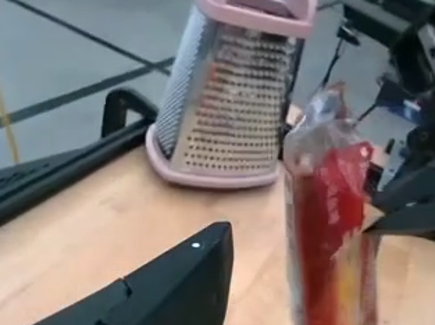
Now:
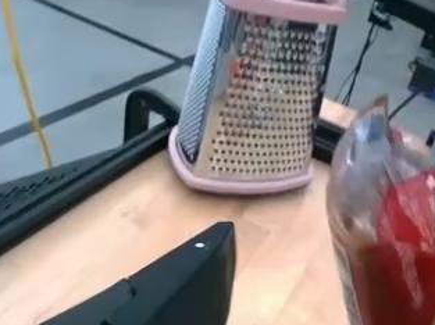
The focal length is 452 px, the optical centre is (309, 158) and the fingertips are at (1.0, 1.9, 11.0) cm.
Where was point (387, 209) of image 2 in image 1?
[326, 163]
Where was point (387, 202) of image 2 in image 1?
[327, 159]
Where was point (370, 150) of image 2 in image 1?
[321, 120]
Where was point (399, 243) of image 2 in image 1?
[329, 182]
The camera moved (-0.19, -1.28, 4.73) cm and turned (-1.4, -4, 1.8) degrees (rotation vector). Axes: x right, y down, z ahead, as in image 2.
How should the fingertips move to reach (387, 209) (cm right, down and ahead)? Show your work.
Same point in image 1: (326, 163)
Lens distortion: small
Corrected for the turn = (326, 163) rotated by (1.4, 4, -1.8) degrees = (358, 151)
Disparity in y = 151 - 209 = -58 px
Pixels from centre = 151 - 158 = -7 px
Depth = (focal length * move down - pixels from centre * move ahead) / disparity = (452 * (-1.28) - (-7) * 4.73) / (-58) = (-578.56 - (-33.11)) / (-58) = -545.45 / (-58) = 9.4 cm
Right of the camera = (x - centre x) * depth / focal length = (387 - 309) * 9.4 / 452 = 1.6 cm
Down from the camera = (y - centre y) * depth / focal length = (209 - 158) * 9.4 / 452 = 1.1 cm
From the fingertips = (right, down, depth) - fingertips = (1.6, 1.1, 9.4) - (1.0, 1.9, 11.0) = (0.6, -0.8, -1.6) cm
Would closing now pinch that exact spot? maybe
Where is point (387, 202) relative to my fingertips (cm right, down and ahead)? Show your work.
Same point in image 1: (327, 159)
Lens distortion: small
Corrected for the turn = (327, 159) rotated by (1.4, 4, -1.8) degrees = (359, 147)
Disparity in y = 147 - 202 = -55 px
Pixels from centre = 147 - 158 = -11 px
Depth = (focal length * move down - pixels from centre * move ahead) / disparity = (452 * (-1.28) - (-11) * 4.73) / (-55) = (-578.56 - (-52.03)) / (-55) = -526.53 / (-55) = 9.6 cm
Right of the camera = (x - centre x) * depth / focal length = (387 - 309) * 9.6 / 452 = 1.7 cm
Down from the camera = (y - centre y) * depth / focal length = (202 - 158) * 9.6 / 452 = 0.9 cm
From the fingertips = (right, down, depth) - fingertips = (1.7, 0.9, 9.6) - (1.0, 1.9, 11.0) = (0.7, -1.0, -1.4) cm
Would closing now pinch that exact spot? maybe
